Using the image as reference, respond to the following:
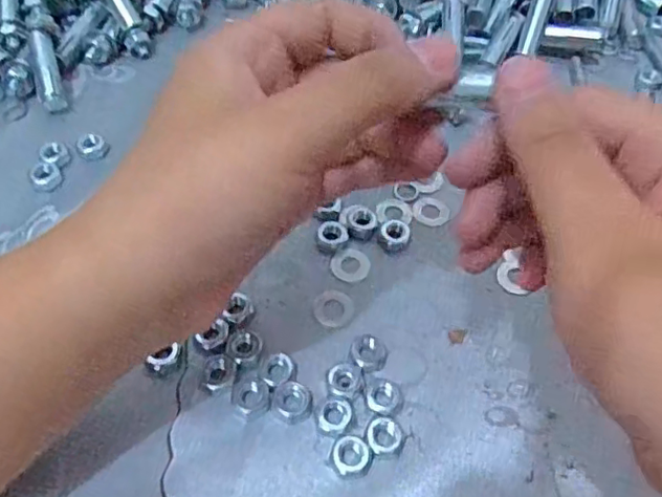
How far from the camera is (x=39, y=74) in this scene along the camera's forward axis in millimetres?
313

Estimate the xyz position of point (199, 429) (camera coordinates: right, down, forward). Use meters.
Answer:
(-0.046, 0.063, 0.222)

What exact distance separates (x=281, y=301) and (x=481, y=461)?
9.7cm

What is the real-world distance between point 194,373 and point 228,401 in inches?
0.68

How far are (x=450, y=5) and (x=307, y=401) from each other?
0.240 metres

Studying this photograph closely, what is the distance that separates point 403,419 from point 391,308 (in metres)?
0.046

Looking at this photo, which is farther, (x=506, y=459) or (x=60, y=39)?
(x=60, y=39)

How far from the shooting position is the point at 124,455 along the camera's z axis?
0.713 feet

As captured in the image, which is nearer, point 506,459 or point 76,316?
point 76,316

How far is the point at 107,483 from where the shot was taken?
21.1cm

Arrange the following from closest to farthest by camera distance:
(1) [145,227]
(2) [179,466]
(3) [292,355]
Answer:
(1) [145,227]
(2) [179,466]
(3) [292,355]

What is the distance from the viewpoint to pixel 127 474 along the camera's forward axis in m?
0.213

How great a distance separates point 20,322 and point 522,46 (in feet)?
0.923

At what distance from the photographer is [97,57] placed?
332 mm

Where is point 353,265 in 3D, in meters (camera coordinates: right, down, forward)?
(0.009, 0.007, 0.266)

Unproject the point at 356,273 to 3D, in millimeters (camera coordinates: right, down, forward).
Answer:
(11, 10, 265)

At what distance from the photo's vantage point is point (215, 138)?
160 millimetres

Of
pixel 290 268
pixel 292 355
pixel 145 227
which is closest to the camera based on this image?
pixel 145 227

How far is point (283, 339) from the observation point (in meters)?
0.244

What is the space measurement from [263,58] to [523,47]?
0.656 ft

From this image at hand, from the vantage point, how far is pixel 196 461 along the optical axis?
0.216 m

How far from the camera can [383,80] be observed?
16.9 centimetres

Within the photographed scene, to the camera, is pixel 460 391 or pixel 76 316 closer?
pixel 76 316
